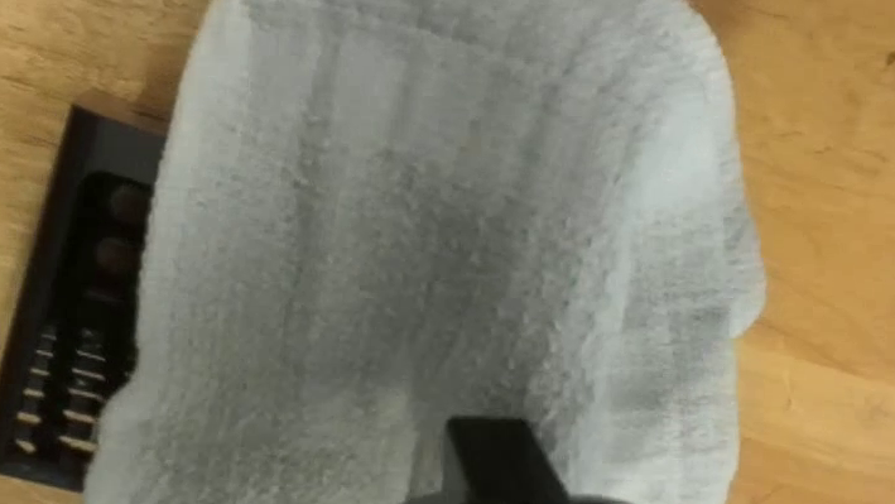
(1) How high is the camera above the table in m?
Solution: 0.323
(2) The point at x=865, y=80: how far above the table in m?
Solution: 0.000
